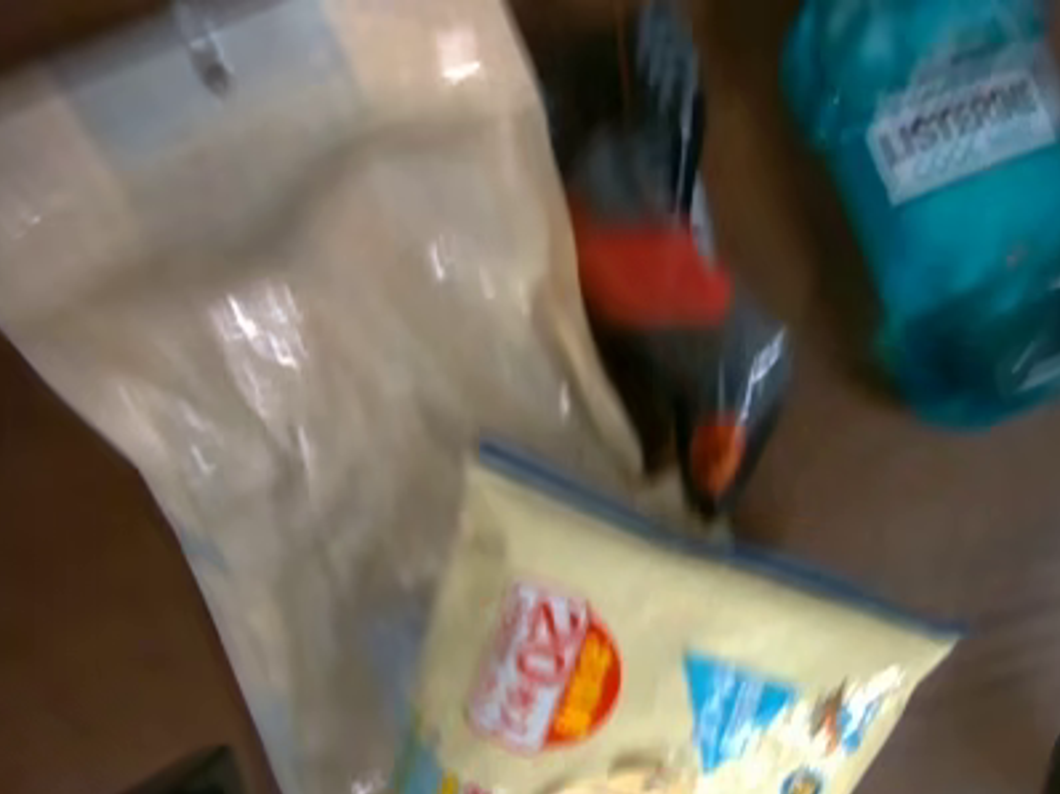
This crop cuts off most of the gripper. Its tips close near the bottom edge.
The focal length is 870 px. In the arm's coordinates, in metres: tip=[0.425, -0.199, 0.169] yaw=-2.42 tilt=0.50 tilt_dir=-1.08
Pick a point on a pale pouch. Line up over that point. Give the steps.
Pale pouch: pixel (238, 209)
Going straight down, the gripper lands at: (587, 637)
Error right in the image ≈ -0.087 m
Error up in the image ≈ 0.104 m
Image right, in the arm's axes = (cos(yaw), sin(yaw)) = (cos(-2.42), sin(-2.42)) = (-0.751, -0.661)
Image up, in the arm's axes = (-sin(yaw), cos(yaw)) = (0.661, -0.751)
Move = error right · image right + error up · image up = -0.087 · (-0.751, -0.661) + 0.104 · (0.661, -0.751) = (0.134, -0.021) m
Target = tip + move = (0.425, -0.199) + (0.134, -0.021) = (0.559, -0.220) m
Distance to move = √(0.134² + (-0.021)²) = 0.136 m
Already lined up (within 0.02 m)? 0.136 ≥ 0.02, so no
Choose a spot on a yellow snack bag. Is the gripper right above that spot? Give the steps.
Yellow snack bag: pixel (664, 680)
Going straight down, the gripper lands at: (587, 637)
Error right in the image ≈ 0.018 m
Error up in the image ≈ -0.011 m
Image right, in the arm's axes = (cos(yaw), sin(yaw)) = (cos(-2.42), sin(-2.42)) = (-0.751, -0.661)
Image up, in the arm's axes = (-sin(yaw), cos(yaw)) = (0.661, -0.751)
Move = error right · image right + error up · image up = 0.018 · (-0.751, -0.661) + (-0.011) · (0.661, -0.751) = (-0.021, -0.004) m
Target = tip + move = (0.425, -0.199) + (-0.021, -0.004) = (0.404, -0.203) m
Distance to move = √((-0.021)² + (-0.004)²) = 0.021 m
Lined up (within 0.02 m)? 0.021 ≥ 0.02, so no
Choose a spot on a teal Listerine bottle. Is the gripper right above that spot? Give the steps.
Teal Listerine bottle: pixel (925, 91)
Going straight down, the gripper lands at: (587, 637)
Error right in the image ≈ 0.091 m
Error up in the image ≈ 0.144 m
Image right, in the arm's axes = (cos(yaw), sin(yaw)) = (cos(-2.42), sin(-2.42)) = (-0.751, -0.661)
Image up, in the arm's axes = (-sin(yaw), cos(yaw)) = (0.661, -0.751)
Move = error right · image right + error up · image up = 0.091 · (-0.751, -0.661) + 0.144 · (0.661, -0.751) = (0.027, -0.168) m
Target = tip + move = (0.425, -0.199) + (0.027, -0.168) = (0.452, -0.367) m
Distance to move = √(0.027² + (-0.168)²) = 0.170 m
Lined up (within 0.02 m)? 0.170 ≥ 0.02, so no
